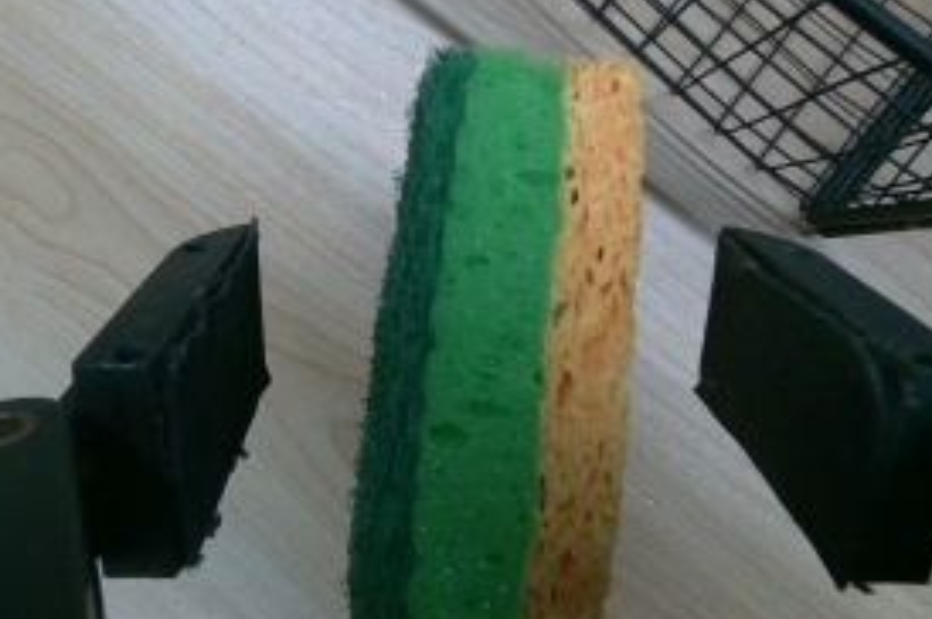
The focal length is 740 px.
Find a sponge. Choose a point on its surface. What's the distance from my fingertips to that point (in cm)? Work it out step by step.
Where the fingertips would meet: at (479, 270), depth ≈ 11.2 cm
Sponge: at (494, 426), depth ≈ 7.5 cm
Ahead = object depth - fingertip depth = 7.5 - 11.2 = -3.7 cm
Right of the fingertips ≈ -0.1 cm
Down from the fingertips ≈ 1.4 cm
Total distance = √(ahead² + right² + down²) = √((-3.7)² + (-0.1)² + 1.4²) = 4.0 cm
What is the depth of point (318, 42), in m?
0.180
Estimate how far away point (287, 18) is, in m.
0.181
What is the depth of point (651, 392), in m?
0.173
